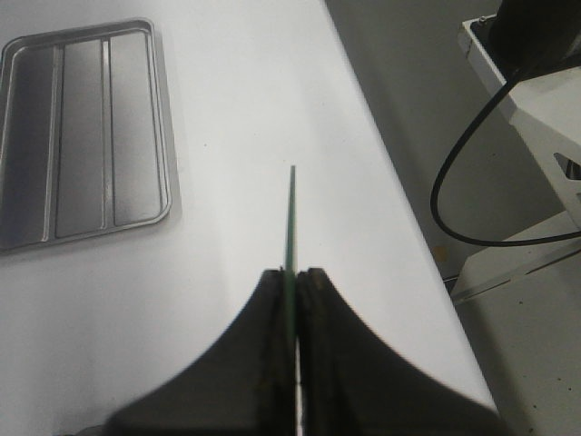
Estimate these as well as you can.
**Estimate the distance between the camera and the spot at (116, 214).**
342 mm

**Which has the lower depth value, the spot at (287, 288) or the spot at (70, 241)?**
the spot at (287, 288)

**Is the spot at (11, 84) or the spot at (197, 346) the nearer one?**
the spot at (197, 346)

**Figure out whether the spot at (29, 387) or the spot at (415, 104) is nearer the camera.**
the spot at (29, 387)

